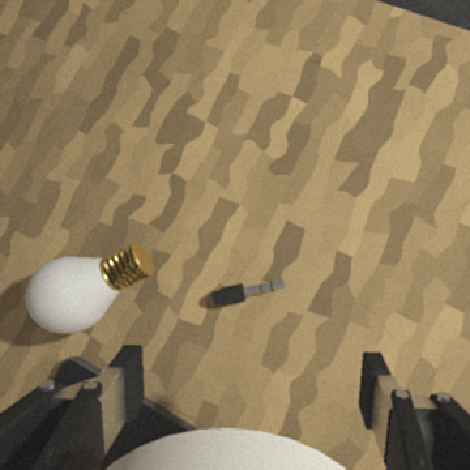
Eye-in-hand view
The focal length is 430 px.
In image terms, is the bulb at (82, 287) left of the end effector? Yes.
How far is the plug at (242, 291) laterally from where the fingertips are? For the plug at (242, 291): 0.6 in to the left.
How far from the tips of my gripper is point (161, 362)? Around 5.6 in, I'd say.
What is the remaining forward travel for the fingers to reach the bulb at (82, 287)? It's 3.7 in.
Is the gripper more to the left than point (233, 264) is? No.
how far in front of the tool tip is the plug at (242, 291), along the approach The plug at (242, 291) is 4.4 in ahead.
